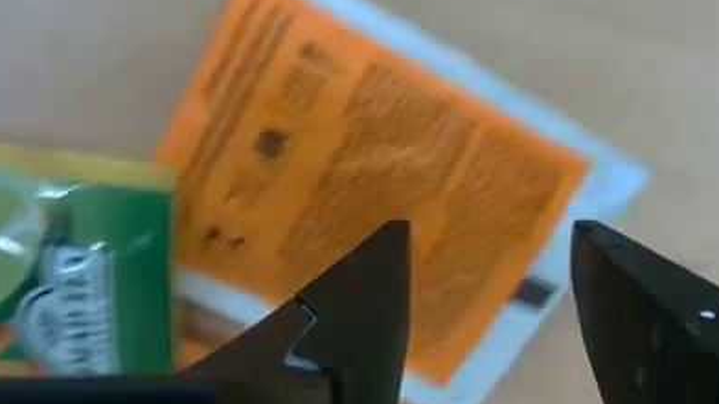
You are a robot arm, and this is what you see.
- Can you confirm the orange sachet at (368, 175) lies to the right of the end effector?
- no
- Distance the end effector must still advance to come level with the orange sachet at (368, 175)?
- about 0.8 cm
